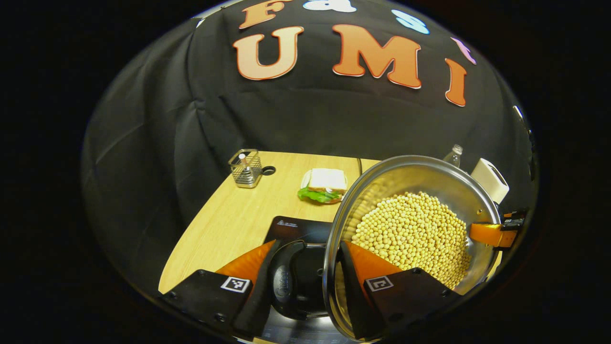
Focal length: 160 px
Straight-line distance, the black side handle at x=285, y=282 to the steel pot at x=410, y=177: 200 millimeters.
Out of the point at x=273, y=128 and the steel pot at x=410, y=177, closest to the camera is the steel pot at x=410, y=177.
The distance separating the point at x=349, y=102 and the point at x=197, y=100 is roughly 721 millimeters.
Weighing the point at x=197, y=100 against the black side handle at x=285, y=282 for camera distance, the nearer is the black side handle at x=285, y=282.
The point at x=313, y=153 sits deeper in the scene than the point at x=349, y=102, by 190 millimeters.
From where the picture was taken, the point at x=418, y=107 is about 427 millimeters away.
